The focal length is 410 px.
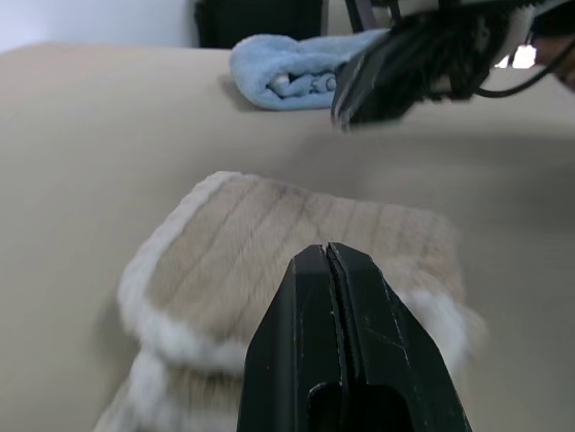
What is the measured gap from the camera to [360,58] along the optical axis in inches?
6.60

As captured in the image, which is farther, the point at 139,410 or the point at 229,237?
the point at 229,237

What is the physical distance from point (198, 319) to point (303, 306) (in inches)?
2.62

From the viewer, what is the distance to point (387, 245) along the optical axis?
7.13 inches

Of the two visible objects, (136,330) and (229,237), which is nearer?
(136,330)

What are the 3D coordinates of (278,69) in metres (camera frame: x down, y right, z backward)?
(-0.141, -0.008, -0.394)

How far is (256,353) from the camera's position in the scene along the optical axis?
0.206 ft

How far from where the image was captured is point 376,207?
0.21 m

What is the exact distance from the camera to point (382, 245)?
0.18m

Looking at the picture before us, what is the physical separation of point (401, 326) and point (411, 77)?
0.446 feet

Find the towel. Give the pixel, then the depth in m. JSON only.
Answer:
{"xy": [298, 232], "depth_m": 0.179}

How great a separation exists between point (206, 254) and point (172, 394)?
5.7 cm

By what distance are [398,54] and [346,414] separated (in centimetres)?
15.1

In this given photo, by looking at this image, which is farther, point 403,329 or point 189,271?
point 189,271

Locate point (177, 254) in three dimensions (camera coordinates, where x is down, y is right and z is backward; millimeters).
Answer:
(15, -42, -157)

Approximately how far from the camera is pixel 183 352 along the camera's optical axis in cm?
11.6

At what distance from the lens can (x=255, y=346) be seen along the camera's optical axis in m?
0.06

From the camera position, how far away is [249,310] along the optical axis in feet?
0.43
